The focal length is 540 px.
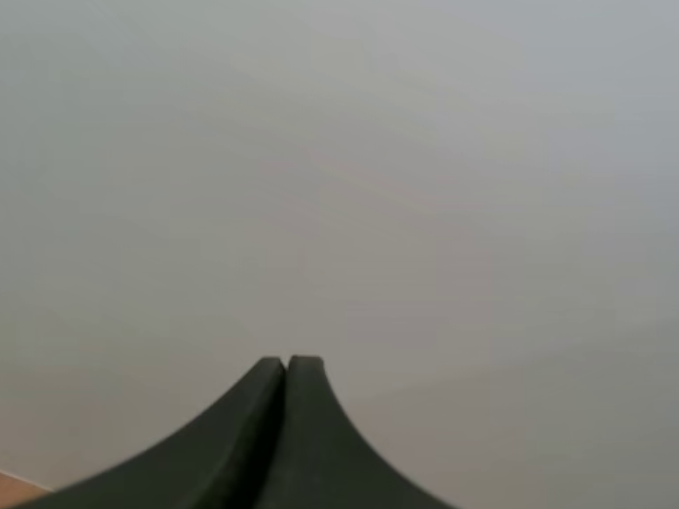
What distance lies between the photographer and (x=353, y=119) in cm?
38.9

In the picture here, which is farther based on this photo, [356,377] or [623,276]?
[356,377]

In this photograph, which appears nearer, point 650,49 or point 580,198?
point 650,49

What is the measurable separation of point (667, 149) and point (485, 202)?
0.409 ft

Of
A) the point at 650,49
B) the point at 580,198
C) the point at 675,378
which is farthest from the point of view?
the point at 675,378

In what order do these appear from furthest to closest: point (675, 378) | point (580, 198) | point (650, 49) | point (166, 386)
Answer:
1. point (166, 386)
2. point (675, 378)
3. point (580, 198)
4. point (650, 49)

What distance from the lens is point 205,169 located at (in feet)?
1.423

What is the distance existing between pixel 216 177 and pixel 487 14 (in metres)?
0.235

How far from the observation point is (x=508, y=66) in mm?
351

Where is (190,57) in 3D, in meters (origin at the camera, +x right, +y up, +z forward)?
(-0.110, 0.146, 0.395)

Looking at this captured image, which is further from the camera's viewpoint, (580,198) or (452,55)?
(580,198)

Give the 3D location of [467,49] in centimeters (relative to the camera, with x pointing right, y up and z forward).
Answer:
(8.5, 13.7, 35.2)

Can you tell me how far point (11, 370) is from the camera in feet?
1.976

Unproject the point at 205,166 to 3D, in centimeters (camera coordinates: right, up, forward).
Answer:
(-10.7, 7.1, 43.2)

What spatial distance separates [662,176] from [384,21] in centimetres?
21.8

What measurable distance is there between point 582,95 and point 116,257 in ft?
1.334

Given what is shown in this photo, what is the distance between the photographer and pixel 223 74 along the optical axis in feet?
1.294

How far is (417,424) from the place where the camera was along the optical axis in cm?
51.1

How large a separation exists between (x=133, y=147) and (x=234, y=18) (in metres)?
0.138

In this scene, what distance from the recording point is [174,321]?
515mm

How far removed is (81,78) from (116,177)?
83mm

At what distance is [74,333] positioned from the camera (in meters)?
0.552

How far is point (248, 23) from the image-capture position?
0.374m
